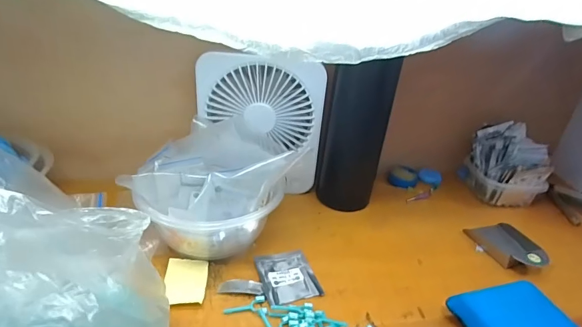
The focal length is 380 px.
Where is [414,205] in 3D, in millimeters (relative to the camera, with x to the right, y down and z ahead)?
(147, 50, 456)

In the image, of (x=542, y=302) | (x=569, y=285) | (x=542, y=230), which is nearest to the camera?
(x=542, y=302)

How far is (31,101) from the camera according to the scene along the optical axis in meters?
0.397

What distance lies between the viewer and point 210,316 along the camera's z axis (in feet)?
0.997

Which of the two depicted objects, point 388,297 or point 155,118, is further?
point 155,118

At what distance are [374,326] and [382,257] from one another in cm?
8.6

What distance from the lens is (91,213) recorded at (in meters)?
0.195

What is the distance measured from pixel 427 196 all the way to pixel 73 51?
1.410 feet

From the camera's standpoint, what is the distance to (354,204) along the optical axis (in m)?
0.437

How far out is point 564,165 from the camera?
20.85 inches

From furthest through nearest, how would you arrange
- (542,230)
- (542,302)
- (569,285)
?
(542,230) > (569,285) > (542,302)

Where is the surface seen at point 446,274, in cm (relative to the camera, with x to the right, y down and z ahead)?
(14.8, 10.6, 36.6)

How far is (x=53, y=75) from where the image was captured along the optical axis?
15.71 inches

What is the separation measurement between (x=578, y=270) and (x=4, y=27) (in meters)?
0.608

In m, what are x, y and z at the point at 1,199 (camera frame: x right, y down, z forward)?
(-0.091, 0.011, 0.121)

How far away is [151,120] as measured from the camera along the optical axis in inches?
16.96

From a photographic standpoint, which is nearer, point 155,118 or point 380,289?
point 380,289

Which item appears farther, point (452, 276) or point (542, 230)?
point (542, 230)

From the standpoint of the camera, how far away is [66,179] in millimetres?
420

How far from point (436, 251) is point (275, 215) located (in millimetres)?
171

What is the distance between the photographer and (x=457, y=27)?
0.298 meters

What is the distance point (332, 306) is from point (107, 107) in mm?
315

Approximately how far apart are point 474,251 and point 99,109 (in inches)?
16.74
